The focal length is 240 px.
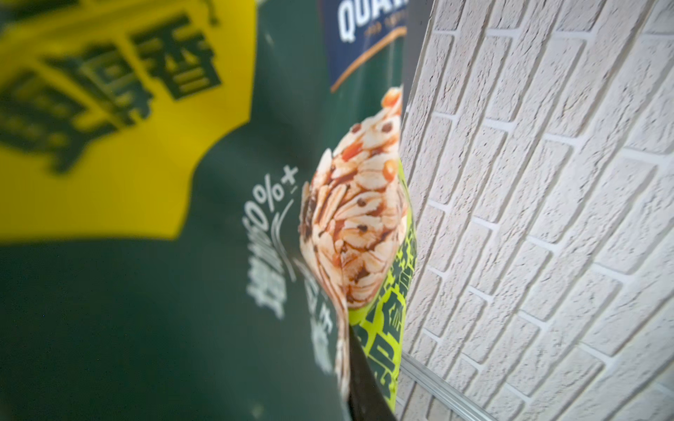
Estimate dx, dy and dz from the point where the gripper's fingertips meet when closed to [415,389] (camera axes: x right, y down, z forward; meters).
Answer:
(0.226, 0.375, 0.496)

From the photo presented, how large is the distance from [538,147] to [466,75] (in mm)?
173

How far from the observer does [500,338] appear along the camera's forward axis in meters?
0.505

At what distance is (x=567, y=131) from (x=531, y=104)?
0.218ft

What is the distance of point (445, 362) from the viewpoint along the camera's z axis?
0.588 meters

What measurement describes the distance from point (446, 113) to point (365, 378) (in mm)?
524

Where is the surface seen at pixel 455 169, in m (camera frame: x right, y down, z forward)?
(0.270, -0.072, 0.491)

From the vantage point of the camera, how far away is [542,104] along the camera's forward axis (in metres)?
0.392

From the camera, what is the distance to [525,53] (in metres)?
0.391

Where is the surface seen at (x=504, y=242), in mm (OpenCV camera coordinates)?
(354, 66, 465)

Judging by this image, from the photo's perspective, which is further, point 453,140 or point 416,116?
point 416,116

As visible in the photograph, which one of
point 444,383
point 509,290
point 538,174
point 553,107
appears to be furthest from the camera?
point 444,383

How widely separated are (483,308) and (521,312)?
63 mm

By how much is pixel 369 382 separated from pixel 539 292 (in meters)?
0.560

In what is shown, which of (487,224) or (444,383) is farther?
(444,383)

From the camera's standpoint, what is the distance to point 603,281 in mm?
396

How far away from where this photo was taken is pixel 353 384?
2.40 inches

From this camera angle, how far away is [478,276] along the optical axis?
50.5 cm

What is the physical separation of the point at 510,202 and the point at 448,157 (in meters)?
0.138

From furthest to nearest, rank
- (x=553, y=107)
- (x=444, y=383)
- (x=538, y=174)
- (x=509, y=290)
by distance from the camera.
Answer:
(x=444, y=383) > (x=509, y=290) > (x=538, y=174) > (x=553, y=107)

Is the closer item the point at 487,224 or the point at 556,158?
the point at 556,158

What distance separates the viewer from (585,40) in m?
0.351

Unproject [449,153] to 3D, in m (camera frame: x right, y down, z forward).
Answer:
(0.259, -0.103, 0.490)

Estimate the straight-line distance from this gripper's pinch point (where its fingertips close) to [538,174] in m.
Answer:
0.503

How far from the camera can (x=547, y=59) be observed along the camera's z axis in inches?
14.86

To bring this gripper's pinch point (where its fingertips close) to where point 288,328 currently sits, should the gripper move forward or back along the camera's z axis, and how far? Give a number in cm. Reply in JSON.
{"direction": "back", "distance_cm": 4.7}

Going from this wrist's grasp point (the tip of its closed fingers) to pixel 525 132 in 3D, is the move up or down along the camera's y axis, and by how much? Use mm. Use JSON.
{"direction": "up", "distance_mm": 172}
